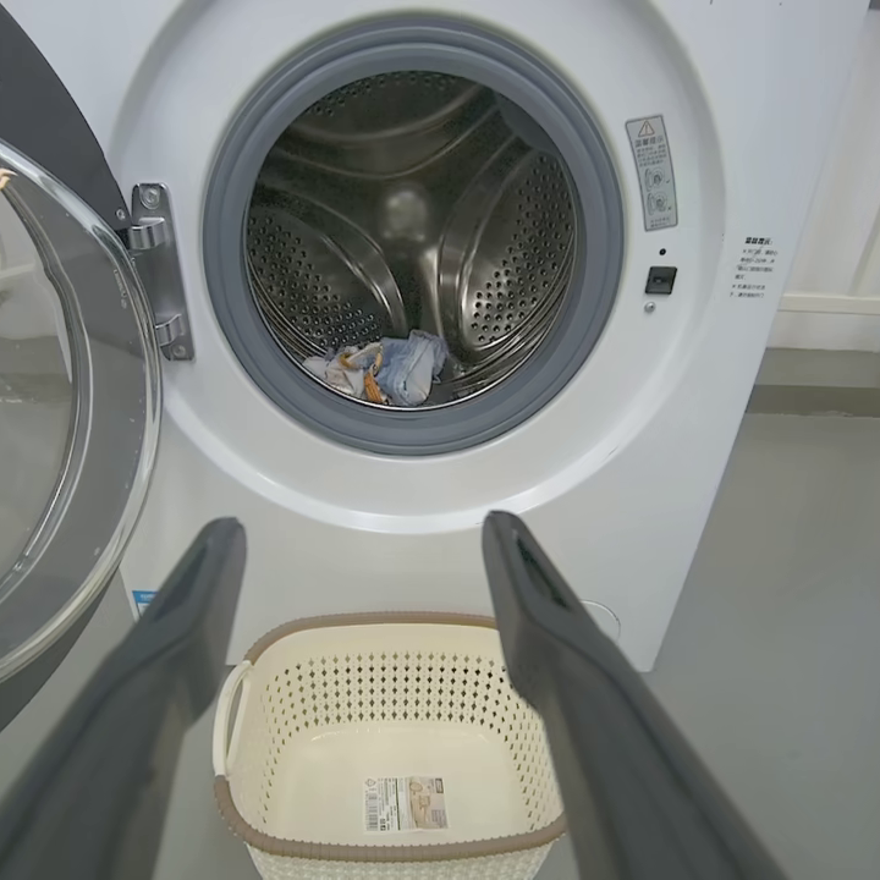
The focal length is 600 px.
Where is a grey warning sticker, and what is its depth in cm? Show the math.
Pixel: (654, 171)
Edges: (644, 118), (664, 227)
Size in the image = √((664 - 644)² + (227 - 118)²) = 111 px
True size ≈ 7.9 cm
Distance = focal length · true size / size in the image = 600 · 7.9 / 111 = 42.7 cm
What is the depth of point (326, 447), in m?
0.550
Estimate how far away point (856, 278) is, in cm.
129.6
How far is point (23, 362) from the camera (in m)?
0.326
